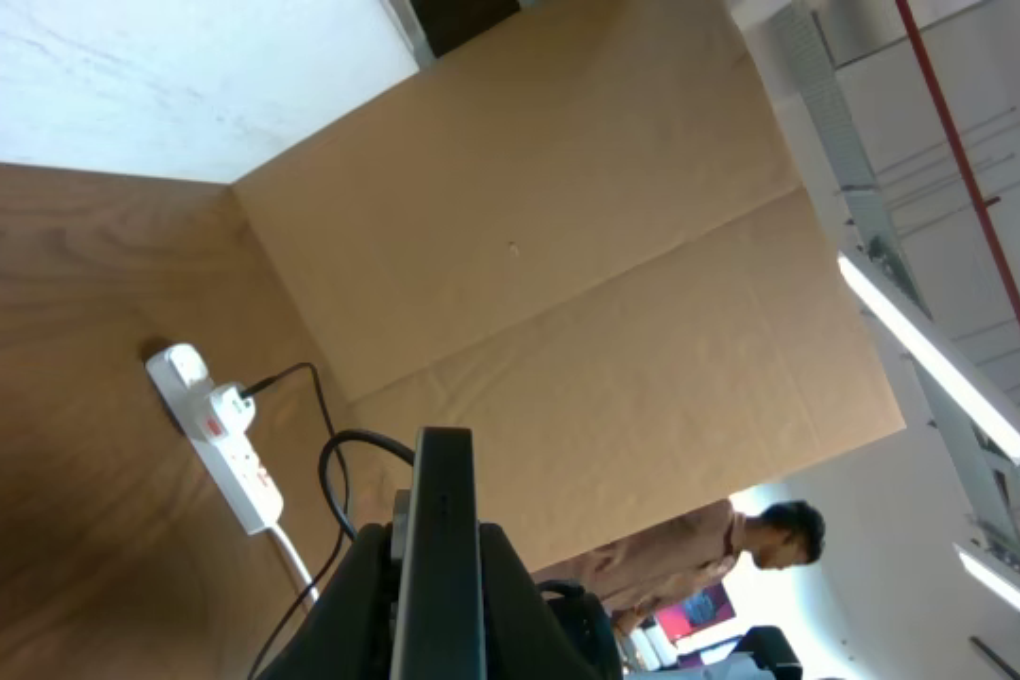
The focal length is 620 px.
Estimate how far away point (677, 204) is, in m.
0.89
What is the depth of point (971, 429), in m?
3.12
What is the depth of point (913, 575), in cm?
362.1
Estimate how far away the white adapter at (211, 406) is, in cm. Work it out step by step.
Actual size ~ 20.5 cm
Opposite edges: (173, 345), (279, 513)
Apparent size = sqrt((279 - 173)**2 + (513 - 345)**2) = 199 px
Distance from the camera = focal length * actual size / apparent size = 620 * 20.5 / 199 = 63.9 cm
